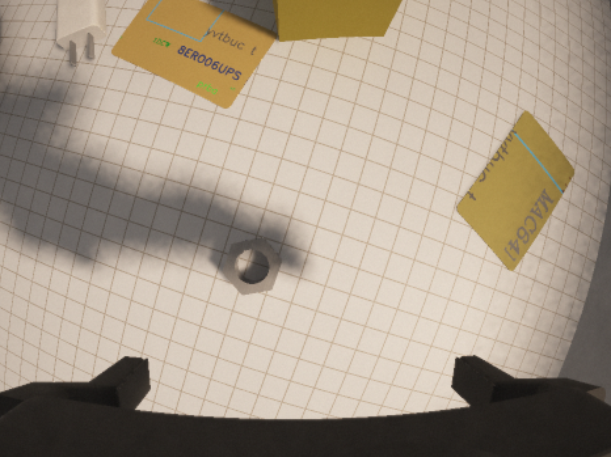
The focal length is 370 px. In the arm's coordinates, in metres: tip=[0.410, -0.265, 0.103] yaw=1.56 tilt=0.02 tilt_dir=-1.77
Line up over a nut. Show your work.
Nut: pixel (244, 284)
Going straight down, the gripper lands at: (297, 317)
Error right in the picture ≈ -0.026 m
Error up in the picture ≈ 0.019 m
Picture right, in the arm's axes = (cos(yaw), sin(yaw)) = (cos(1.56), sin(1.56)) = (0.011, 1.000)
Picture up, in the arm's axes = (-sin(yaw), cos(yaw)) = (-1.000, 0.011)
Move = error right × picture right + error up × picture up = -0.026 × (0.011, 1.000) + 0.019 × (-1.000, 0.011) = (-0.019, -0.026) m
Target = tip + move = (0.410, -0.265) + (-0.019, -0.026) = (0.391, -0.291) m
Distance to move = √((-0.019)² + (-0.026)²) = 0.032 m
Lined up to begin with (within 0.02 m)? 0.032 ≥ 0.02, so no
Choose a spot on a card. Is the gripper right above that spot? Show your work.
Card: pixel (517, 191)
Going straight down, the gripper lands at: (297, 317)
Error right in the picture ≈ 0.130 m
Error up in the picture ≈ 0.070 m
Picture right, in the arm's axes = (cos(yaw), sin(yaw)) = (cos(1.56), sin(1.56)) = (0.011, 1.000)
Picture up, in the arm's axes = (-sin(yaw), cos(yaw)) = (-1.000, 0.011)
Move = error right × picture right + error up × picture up = 0.130 × (0.011, 1.000) + 0.070 × (-1.000, 0.011) = (-0.069, 0.131) m
Target = tip + move = (0.410, -0.265) + (-0.069, 0.131) = (0.341, -0.134) m
Distance to move = √((-0.069)² + 0.131²) = 0.148 m
Lined up (within 0.02 m)? 0.148 ≥ 0.02, so no
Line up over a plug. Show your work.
Plug: pixel (81, 17)
Going straight down, the gripper lands at: (297, 317)
Error right in the picture ≈ -0.123 m
Error up in the picture ≈ 0.173 m
Picture right, in the arm's axes = (cos(yaw), sin(yaw)) = (cos(1.56), sin(1.56)) = (0.011, 1.000)
Picture up, in the arm's axes = (-sin(yaw), cos(yaw)) = (-1.000, 0.011)
Move = error right × picture right + error up × picture up = -0.123 × (0.011, 1.000) + 0.173 × (-1.000, 0.011) = (-0.174, -0.121) m
Target = tip + move = (0.410, -0.265) + (-0.174, -0.121) = (0.236, -0.386) m
Distance to move = √((-0.174)² + (-0.121)²) = 0.212 m
Lined up to begin with (within 0.02 m)? 0.212 ≥ 0.02, so no
